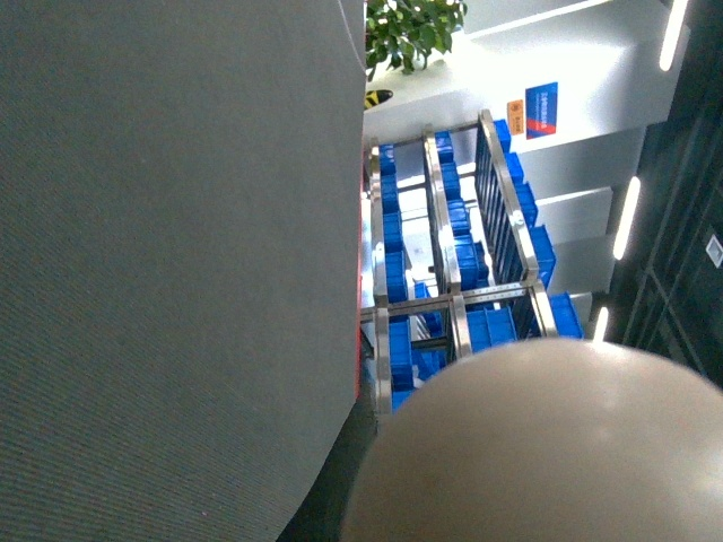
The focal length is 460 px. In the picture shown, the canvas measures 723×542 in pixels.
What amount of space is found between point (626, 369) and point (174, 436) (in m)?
0.26

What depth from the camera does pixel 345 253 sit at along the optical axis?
0.76m

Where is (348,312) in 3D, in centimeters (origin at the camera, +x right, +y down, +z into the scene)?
(-3.9, 4.9, 72.1)

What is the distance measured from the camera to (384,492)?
94 mm

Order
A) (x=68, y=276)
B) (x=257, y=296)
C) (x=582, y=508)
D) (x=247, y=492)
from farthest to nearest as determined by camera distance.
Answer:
(x=257, y=296) > (x=247, y=492) > (x=68, y=276) > (x=582, y=508)

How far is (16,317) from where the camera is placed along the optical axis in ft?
0.62

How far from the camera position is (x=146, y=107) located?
30.3cm

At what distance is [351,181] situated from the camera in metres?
0.90

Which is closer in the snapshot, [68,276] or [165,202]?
[68,276]

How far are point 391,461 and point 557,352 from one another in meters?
0.04

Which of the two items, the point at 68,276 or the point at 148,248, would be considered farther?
the point at 148,248

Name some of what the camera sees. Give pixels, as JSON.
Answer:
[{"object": "steel rack", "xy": [452, 299]}]

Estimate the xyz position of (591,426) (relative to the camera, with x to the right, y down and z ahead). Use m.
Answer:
(0.040, 0.027, 0.083)

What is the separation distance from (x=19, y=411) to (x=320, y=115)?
0.67 m

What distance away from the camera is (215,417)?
315 millimetres

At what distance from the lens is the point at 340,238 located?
0.75m

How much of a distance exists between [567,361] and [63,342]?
0.22m

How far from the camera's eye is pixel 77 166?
23.7 centimetres
